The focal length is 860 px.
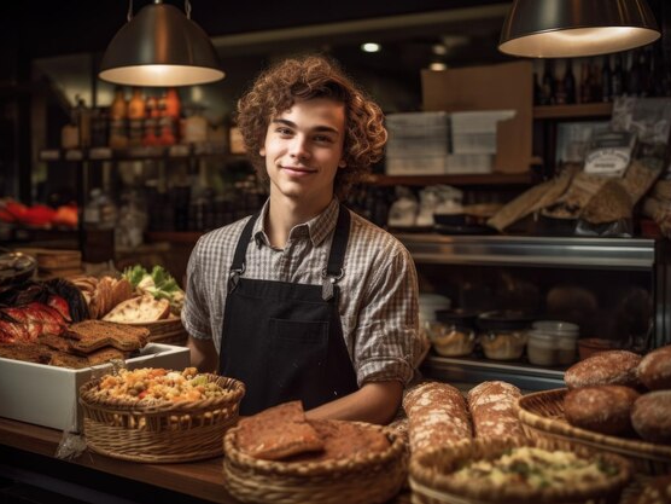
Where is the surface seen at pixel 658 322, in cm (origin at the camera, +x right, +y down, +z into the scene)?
(141, 31, 378)

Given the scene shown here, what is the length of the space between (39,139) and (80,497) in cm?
567

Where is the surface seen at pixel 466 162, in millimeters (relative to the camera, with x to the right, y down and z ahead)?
(728, -496, 4795)

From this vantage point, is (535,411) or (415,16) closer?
(535,411)

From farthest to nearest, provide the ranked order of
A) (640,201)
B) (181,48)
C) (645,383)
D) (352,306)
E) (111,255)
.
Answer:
(111,255)
(640,201)
(181,48)
(352,306)
(645,383)

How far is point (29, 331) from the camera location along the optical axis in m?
2.89

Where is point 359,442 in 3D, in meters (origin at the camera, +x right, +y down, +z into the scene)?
(0.05, 0.39, 1.75)

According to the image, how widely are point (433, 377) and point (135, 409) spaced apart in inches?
102

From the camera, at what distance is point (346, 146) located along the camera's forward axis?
8.77 ft

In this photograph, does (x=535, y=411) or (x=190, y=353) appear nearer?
(x=535, y=411)

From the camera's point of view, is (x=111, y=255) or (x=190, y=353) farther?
(x=111, y=255)

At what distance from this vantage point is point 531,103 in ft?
15.3

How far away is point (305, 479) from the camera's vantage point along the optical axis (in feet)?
5.33

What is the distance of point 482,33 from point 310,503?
4306 millimetres

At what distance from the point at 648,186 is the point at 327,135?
2.24 m

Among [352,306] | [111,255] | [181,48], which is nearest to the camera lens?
[352,306]

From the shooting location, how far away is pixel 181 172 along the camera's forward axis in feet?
22.1

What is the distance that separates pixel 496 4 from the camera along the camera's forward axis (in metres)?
4.87

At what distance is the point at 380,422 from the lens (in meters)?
2.36

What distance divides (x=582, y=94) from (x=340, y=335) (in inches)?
110

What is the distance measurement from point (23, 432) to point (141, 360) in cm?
37

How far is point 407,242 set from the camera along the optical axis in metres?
4.43

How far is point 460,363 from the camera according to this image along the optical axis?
4.25 meters
